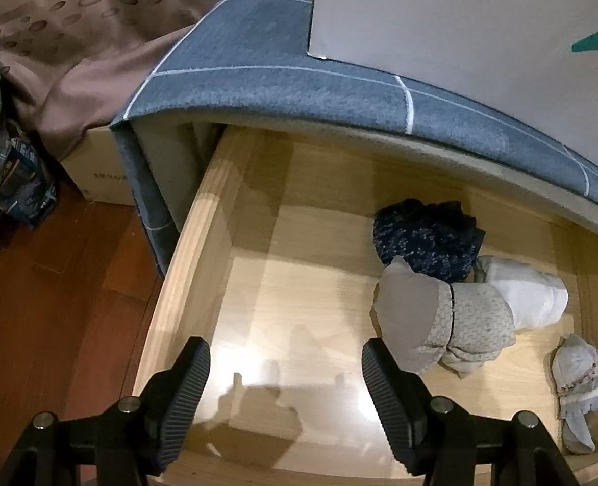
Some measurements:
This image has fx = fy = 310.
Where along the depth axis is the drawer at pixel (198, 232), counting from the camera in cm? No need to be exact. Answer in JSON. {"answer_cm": 16}
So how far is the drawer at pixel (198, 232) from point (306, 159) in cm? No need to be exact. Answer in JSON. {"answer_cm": 15}
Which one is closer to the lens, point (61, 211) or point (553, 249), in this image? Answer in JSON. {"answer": "point (553, 249)"}
